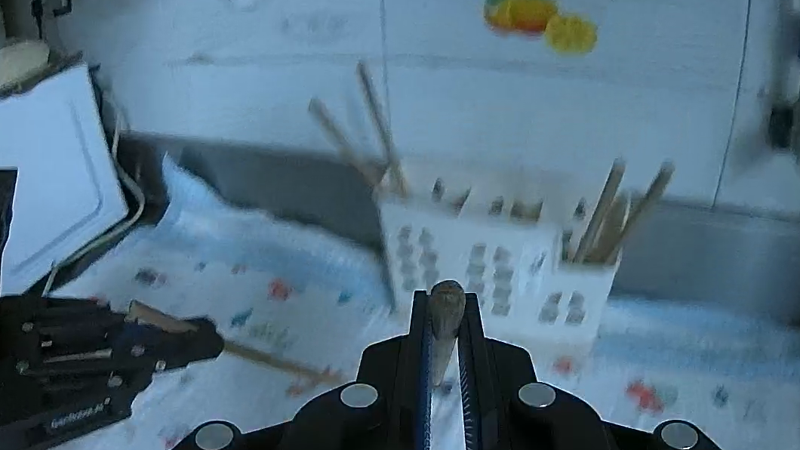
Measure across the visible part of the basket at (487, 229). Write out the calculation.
Real size ~ 18.6 cm
Opposite edges: (385, 243), (617, 268)
Apparent size = sqrt((617 - 385)**2 + (268 - 243)**2) = 233 px
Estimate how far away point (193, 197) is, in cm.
54.3
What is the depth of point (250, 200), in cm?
55.9
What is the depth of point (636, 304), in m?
0.417
